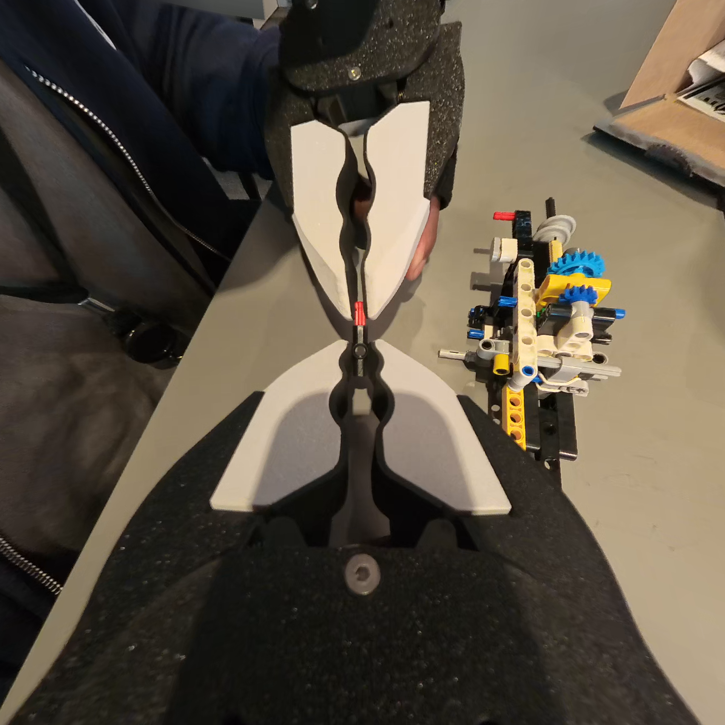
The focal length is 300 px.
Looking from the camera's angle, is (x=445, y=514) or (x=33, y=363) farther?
(x=33, y=363)

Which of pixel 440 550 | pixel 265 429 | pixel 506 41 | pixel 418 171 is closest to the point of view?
pixel 440 550

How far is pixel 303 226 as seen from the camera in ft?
0.459

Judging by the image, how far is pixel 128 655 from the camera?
0.134 feet

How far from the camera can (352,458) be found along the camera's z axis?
6.32 inches

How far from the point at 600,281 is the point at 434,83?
110 mm

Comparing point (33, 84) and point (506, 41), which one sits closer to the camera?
point (33, 84)

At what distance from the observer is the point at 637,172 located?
0.795 ft

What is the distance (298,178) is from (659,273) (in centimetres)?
23.1

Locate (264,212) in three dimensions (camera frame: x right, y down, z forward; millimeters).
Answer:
(-84, -130, 262)

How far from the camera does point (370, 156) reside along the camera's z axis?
133 mm

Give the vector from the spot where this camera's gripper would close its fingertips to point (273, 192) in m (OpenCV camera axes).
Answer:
(-0.080, -0.146, 0.131)

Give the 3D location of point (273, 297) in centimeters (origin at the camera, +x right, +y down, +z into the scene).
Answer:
(-6.3, -4.6, 21.6)

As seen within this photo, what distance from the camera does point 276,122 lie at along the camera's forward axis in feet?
0.472

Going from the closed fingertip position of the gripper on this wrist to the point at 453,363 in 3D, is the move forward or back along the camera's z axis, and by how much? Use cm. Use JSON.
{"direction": "forward", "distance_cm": 3.7}

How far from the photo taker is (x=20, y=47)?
0.500ft

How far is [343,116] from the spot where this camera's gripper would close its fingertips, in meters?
0.111

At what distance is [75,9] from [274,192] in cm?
14.1

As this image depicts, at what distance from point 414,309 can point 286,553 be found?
0.170 meters

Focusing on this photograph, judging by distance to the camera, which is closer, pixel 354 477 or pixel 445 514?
pixel 445 514

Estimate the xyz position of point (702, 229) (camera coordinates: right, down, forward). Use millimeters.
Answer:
(236, -93, 211)

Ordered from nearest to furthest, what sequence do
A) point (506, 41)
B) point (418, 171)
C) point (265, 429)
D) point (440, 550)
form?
point (440, 550)
point (265, 429)
point (418, 171)
point (506, 41)

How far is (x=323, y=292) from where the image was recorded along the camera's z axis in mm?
214

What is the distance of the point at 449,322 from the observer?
194mm

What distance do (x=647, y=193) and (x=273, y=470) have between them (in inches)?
12.78

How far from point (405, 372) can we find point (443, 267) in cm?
13.7

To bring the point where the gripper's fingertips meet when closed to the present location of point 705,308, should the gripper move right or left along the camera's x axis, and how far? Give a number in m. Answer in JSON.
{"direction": "right", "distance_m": 0.207}
